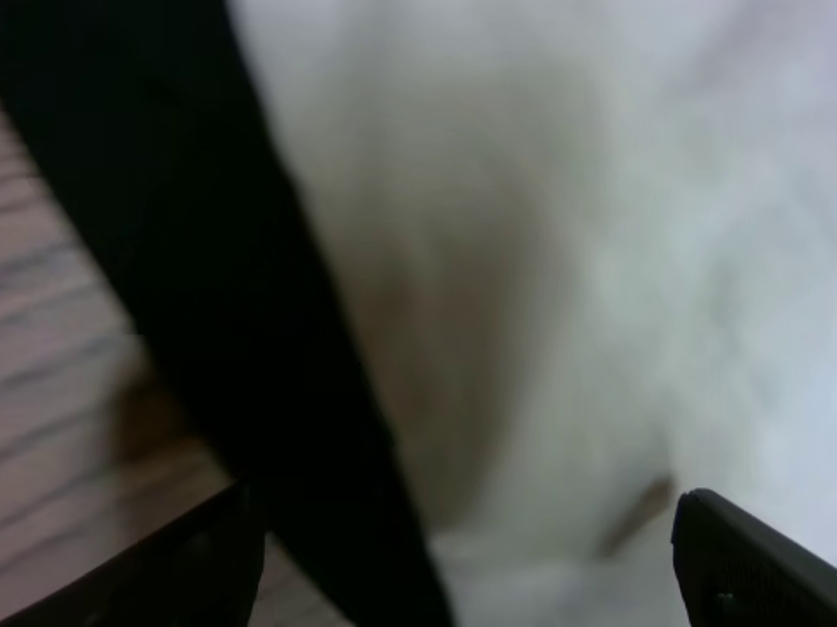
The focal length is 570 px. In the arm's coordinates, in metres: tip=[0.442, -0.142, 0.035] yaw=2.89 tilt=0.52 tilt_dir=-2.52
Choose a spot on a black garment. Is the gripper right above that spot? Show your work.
Black garment: at (114, 72)
Where the gripper would land: (423, 470)
Gap right in the image ~ -0.060 m
Gap up in the image ~ 0.080 m
Image right, in the arm's axes = (cos(yaw), sin(yaw)) = (cos(2.89), sin(2.89)) = (-0.969, 0.249)
Image up, in the arm's axes = (-sin(yaw), cos(yaw)) = (-0.249, -0.969)
Move = gap right * image right + gap up * image up = -0.060 * (-0.969, 0.249) + 0.080 * (-0.249, -0.969) = (0.038, -0.092) m
Goal = tip + move = (0.442, -0.142) + (0.038, -0.092) = (0.480, -0.234) m
Distance to move = sqrt(0.038**2 + (-0.092)**2) = 0.100 m
Lined up (within 0.02 m)? 0.100 >= 0.02, so no
